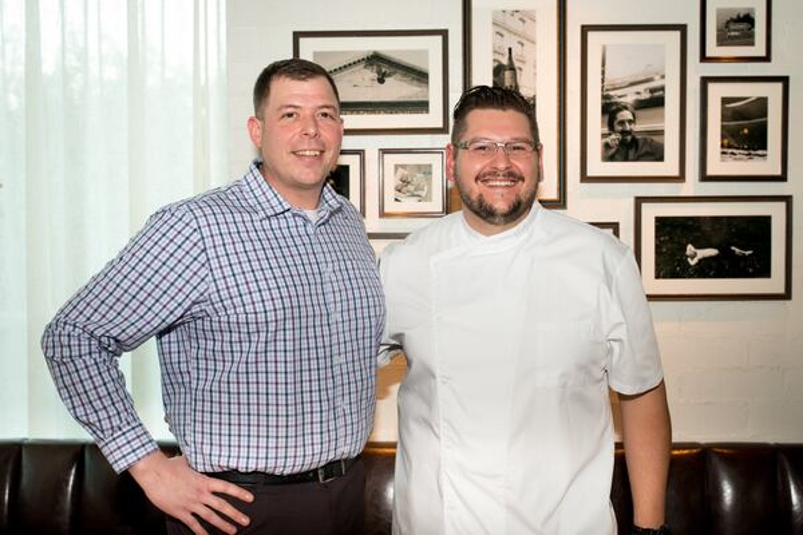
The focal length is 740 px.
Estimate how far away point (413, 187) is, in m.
2.701
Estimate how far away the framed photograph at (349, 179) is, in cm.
270.1
